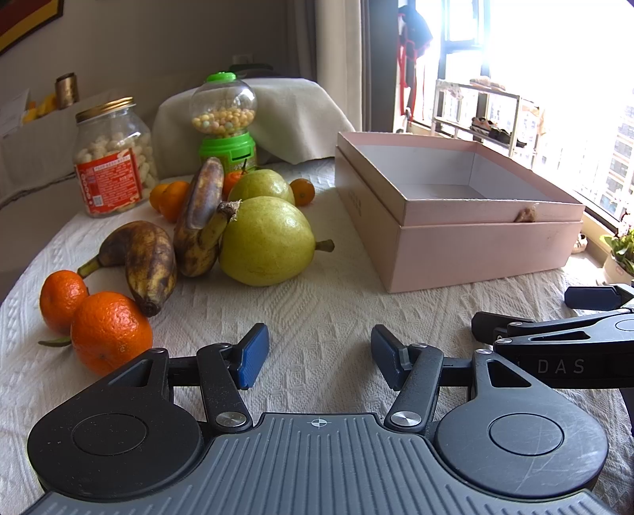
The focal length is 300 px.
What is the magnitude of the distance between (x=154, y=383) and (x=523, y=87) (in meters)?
2.592

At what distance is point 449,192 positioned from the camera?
1.162ft

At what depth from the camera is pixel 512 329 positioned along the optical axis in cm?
12.1

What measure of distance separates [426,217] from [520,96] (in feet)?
6.203

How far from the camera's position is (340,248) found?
240 millimetres

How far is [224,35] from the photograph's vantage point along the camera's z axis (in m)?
0.888

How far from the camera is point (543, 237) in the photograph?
18.6 centimetres

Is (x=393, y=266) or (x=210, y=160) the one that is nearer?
(x=393, y=266)

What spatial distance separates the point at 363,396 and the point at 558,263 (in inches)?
8.97

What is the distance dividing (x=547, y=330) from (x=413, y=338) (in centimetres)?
7.9

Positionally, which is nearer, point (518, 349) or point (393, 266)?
point (518, 349)

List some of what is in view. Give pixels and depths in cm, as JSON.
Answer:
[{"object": "open pink box", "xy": [475, 253], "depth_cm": 18.4}, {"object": "green candy dispenser", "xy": [225, 118], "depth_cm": 30.9}]

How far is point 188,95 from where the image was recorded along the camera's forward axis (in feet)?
1.122

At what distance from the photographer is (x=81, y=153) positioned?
0.857 ft

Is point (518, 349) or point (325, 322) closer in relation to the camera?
point (518, 349)

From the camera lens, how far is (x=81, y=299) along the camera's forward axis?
0.489 feet

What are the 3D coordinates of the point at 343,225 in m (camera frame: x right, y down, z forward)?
(0.024, -0.034, 0.272)

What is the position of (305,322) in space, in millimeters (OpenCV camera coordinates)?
(-7, 36, 175)
